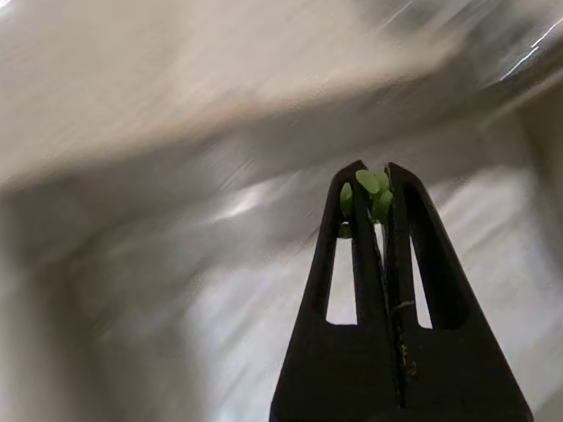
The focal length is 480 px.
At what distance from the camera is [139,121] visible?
0.246 m

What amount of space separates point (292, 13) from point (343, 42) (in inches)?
1.32

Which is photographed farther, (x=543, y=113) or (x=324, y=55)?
(x=543, y=113)

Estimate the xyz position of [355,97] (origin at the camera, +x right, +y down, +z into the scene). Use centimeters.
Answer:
(4.5, -6.8, 28.5)

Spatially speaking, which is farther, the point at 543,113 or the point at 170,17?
the point at 543,113

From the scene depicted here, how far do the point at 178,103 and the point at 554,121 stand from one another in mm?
411

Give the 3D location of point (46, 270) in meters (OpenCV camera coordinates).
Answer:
(-0.106, 0.027, 0.232)

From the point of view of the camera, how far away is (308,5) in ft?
0.894

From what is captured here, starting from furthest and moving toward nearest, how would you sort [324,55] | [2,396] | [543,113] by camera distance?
[543,113], [324,55], [2,396]

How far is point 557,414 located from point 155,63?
52.3 cm

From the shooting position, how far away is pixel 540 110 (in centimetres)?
48.9

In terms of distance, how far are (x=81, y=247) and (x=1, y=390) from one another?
6.6 cm

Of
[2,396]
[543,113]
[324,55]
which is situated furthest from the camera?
[543,113]

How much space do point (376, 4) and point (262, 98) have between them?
0.311 feet

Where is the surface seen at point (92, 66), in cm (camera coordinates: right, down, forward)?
(-9.0, -7.0, 24.1)

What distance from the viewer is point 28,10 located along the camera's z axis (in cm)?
22.0

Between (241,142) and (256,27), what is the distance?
64 mm

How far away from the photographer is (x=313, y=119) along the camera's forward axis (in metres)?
0.277

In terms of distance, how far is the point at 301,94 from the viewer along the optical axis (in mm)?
271

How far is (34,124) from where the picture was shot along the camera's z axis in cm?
23.3

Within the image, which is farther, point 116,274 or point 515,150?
point 515,150

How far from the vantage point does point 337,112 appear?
28.2cm

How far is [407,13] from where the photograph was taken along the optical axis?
287mm
